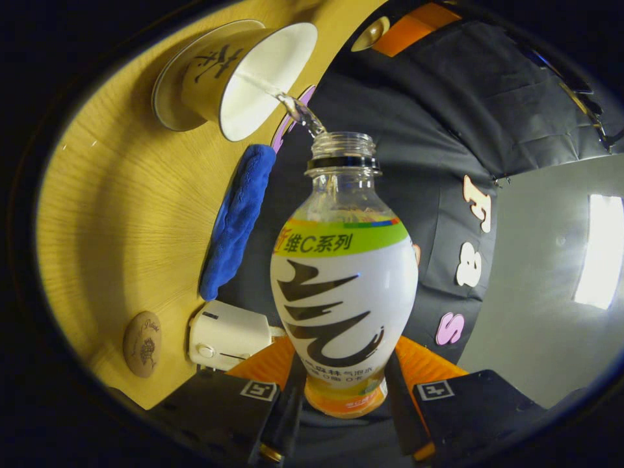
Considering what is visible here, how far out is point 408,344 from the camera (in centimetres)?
9.8

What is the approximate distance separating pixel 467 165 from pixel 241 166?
130.6cm

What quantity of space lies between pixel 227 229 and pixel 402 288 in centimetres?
37.2

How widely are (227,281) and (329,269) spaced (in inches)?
15.48

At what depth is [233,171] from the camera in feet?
1.153

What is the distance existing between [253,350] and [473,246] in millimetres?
1207

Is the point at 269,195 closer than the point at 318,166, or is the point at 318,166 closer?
the point at 318,166

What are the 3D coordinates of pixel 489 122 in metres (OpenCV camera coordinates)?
(0.861, -0.676, 0.622)

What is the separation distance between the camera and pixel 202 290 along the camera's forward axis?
1.217ft

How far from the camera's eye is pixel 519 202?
1.103 metres

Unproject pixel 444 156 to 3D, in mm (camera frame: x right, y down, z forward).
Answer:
(727, -514, 932)

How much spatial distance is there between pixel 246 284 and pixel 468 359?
1.889 meters

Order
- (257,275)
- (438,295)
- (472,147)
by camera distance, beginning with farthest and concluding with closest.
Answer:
(472,147), (438,295), (257,275)

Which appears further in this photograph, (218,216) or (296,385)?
(218,216)

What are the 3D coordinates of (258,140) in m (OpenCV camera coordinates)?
(-0.126, -0.231, 0.408)

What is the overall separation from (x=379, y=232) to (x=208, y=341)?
0.402 meters

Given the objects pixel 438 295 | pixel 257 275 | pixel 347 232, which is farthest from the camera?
pixel 438 295

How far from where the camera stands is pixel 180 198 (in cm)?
20.2

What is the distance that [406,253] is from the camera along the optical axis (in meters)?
0.071

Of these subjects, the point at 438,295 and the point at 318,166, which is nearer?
the point at 318,166

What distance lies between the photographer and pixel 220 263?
1.229 feet

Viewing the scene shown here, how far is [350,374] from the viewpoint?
7.5 cm

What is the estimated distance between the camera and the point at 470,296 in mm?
877
